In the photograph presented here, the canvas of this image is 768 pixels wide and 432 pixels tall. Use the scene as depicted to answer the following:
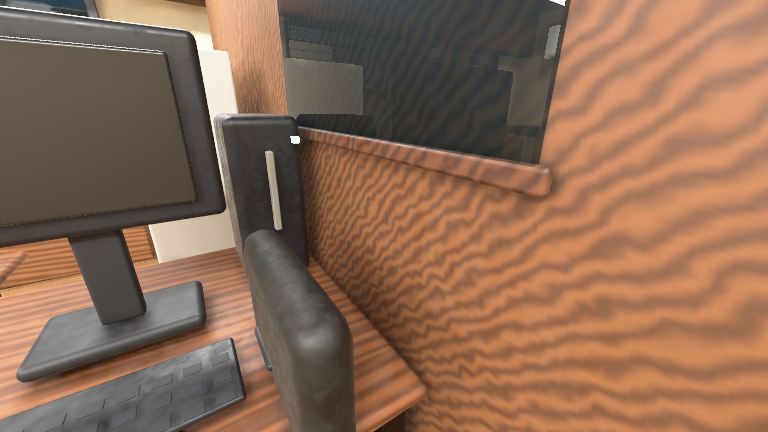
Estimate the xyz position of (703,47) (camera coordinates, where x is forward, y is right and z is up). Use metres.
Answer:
(0.232, 0.255, 0.135)

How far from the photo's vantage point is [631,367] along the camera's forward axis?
0.315 metres

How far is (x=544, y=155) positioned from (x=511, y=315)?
9.33 inches

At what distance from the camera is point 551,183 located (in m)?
0.351

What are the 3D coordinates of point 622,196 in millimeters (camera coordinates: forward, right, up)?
(295, 242, 20)

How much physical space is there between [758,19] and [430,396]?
0.732 meters

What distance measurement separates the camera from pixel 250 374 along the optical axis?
26.53 inches

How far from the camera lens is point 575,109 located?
0.316m

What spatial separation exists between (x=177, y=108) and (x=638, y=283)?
86.0 centimetres

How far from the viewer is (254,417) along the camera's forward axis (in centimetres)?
58.0

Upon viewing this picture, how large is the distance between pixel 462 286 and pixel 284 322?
11.87 inches

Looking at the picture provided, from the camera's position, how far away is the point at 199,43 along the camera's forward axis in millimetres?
2982

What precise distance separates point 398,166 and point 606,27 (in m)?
0.381

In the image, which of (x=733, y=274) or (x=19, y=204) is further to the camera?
(x=19, y=204)

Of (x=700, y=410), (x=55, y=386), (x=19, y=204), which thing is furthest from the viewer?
(x=55, y=386)

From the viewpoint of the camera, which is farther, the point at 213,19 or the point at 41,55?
the point at 213,19

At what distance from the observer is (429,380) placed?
65.3 centimetres

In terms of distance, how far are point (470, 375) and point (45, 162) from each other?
0.906 metres

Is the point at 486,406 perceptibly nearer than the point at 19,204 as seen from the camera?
Yes

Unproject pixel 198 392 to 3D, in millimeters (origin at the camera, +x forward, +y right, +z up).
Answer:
(599, -382, -364)

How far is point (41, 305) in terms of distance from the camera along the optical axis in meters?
0.897

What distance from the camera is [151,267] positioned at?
111.6 cm

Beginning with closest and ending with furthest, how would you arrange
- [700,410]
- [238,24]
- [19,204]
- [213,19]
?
1. [700,410]
2. [19,204]
3. [238,24]
4. [213,19]
